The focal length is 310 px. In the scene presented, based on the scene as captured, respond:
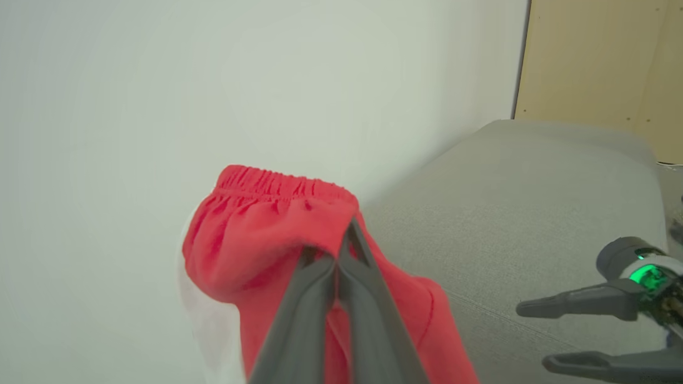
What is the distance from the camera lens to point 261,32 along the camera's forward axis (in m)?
0.519

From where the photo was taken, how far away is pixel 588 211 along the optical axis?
0.561 meters

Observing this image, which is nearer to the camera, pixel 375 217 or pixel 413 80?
pixel 375 217

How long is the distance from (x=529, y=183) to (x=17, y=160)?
837 mm

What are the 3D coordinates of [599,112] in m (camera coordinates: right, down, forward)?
(1.371, -0.423, 1.586)

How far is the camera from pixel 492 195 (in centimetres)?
62.1

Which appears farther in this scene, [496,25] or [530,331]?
[496,25]

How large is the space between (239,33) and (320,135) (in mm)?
258

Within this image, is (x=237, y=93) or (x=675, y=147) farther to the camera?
(x=675, y=147)

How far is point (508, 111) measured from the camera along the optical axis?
67.25 inches

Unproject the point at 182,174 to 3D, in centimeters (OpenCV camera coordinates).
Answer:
(-24.4, -2.7, 46.6)

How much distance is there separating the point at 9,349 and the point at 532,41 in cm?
223.7

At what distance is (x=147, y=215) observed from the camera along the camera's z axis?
1.437 feet

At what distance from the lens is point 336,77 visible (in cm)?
67.8

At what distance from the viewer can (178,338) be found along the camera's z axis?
53.1 centimetres

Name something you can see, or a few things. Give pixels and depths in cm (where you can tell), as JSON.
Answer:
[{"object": "grey seat", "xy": [535, 211], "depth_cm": 56.6}, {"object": "wooden panel", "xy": [622, 42], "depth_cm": 146.0}, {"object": "clothing", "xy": [254, 230]}]

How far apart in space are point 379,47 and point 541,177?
49.2 centimetres

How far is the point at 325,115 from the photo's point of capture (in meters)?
0.679
